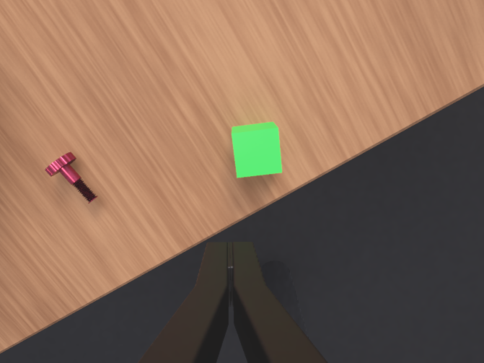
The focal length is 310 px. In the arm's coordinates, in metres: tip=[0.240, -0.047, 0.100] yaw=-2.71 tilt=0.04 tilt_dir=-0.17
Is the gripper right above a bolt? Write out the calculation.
Bolt: pixel (70, 175)
Where the gripper would land: (231, 211)
Error right in the image ~ -0.078 m
Error up in the image ~ 0.023 m
Image right, in the arm's axes = (cos(yaw), sin(yaw)) = (cos(-2.71), sin(-2.71)) = (-0.908, -0.418)
Image up, in the arm's axes = (-sin(yaw), cos(yaw)) = (0.418, -0.908)
Move = error right * image right + error up * image up = -0.078 * (-0.908, -0.418) + 0.023 * (0.418, -0.908) = (0.080, 0.012) m
Goal = tip + move = (0.240, -0.047) + (0.080, 0.012) = (0.320, -0.035) m
Length of the move = sqrt(0.080**2 + 0.012**2) = 0.081 m
Lined up (within 0.02 m)? 0.081 >= 0.02, so no
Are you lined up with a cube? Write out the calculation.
Cube: pixel (257, 149)
Where the gripper would land: (231, 211)
Error right in the image ~ 0.011 m
Error up in the image ~ 0.037 m
Image right, in the arm's axes = (cos(yaw), sin(yaw)) = (cos(-2.71), sin(-2.71)) = (-0.908, -0.418)
Image up, in the arm's axes = (-sin(yaw), cos(yaw)) = (0.418, -0.908)
Move = error right * image right + error up * image up = 0.011 * (-0.908, -0.418) + 0.037 * (0.418, -0.908) = (0.005, -0.038) m
Goal = tip + move = (0.240, -0.047) + (0.005, -0.038) = (0.245, -0.085) m
Length of the move = sqrt(0.005**2 + (-0.038)**2) = 0.038 m
Lined up (within 0.02 m)? 0.038 >= 0.02, so no
